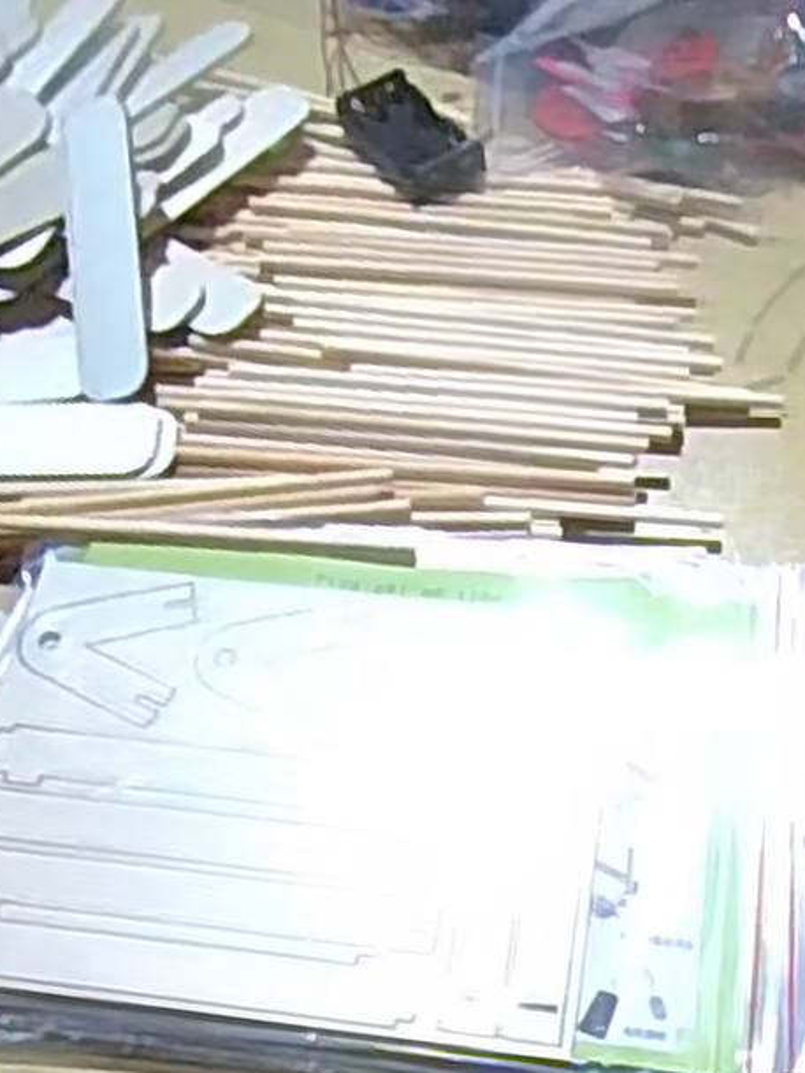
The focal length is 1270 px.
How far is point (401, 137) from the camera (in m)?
0.477
